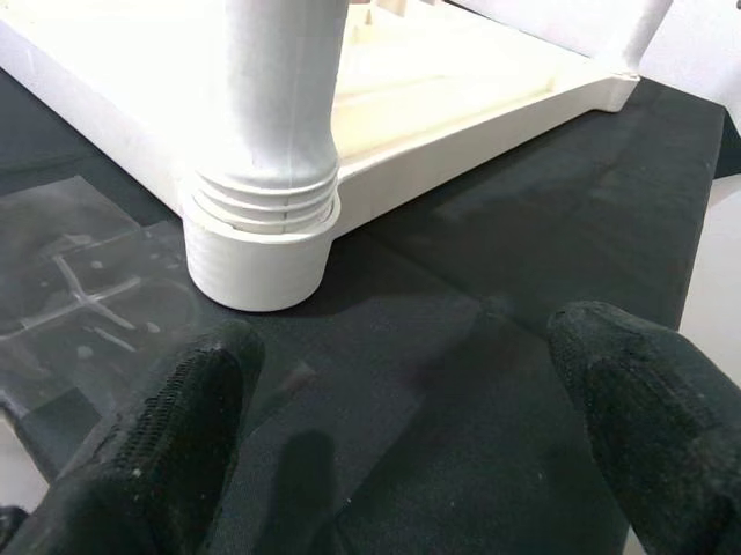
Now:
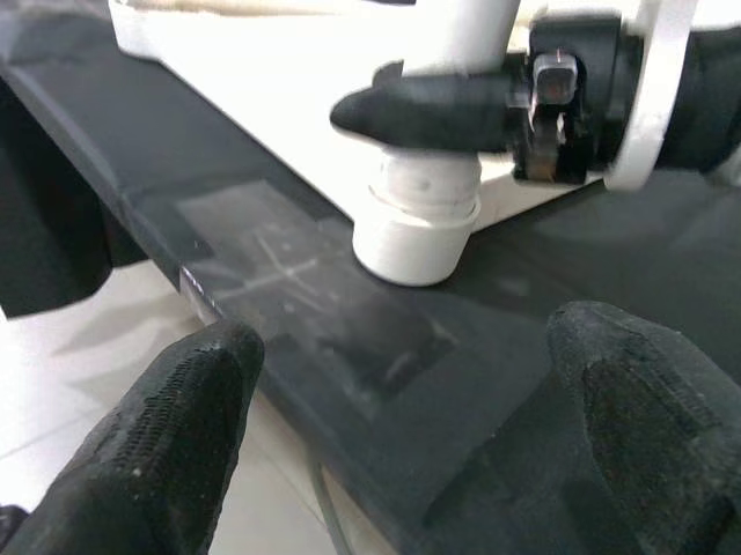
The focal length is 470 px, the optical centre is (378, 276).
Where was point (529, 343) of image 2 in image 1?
[406, 368]
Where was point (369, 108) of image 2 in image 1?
moved
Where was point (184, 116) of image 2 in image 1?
out of view
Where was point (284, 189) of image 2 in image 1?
[105, 187]
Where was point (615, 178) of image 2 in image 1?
moved
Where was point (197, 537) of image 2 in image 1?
on the gripper
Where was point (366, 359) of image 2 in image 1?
hidden
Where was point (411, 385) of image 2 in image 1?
[248, 445]
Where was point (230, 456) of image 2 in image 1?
on the gripper
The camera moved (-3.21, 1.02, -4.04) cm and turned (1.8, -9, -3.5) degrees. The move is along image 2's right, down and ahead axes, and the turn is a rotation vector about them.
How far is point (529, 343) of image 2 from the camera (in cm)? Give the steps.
In image 1: (406, 368)
Lens distortion: small
Without the rotation = (406, 368) rotated by (-1.8, 9, 3.5) degrees = (475, 389)
Disparity in x = 475 - 529 = -54 px
Pixels from centre = 475 - 378 = 97 px
Depth = (focal length * move right - pixels from centre * move ahead) / disparity = (470 * (-3.21) - 97 * (-4.04)) / (-54) = (-1508.7 - (-391.88)) / (-54) = -1116.82 / (-54) = 20.7 cm
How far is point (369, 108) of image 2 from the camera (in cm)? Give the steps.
In image 1: it moved, so can't triangulate
Estimated depth ≈ 16.5 cm
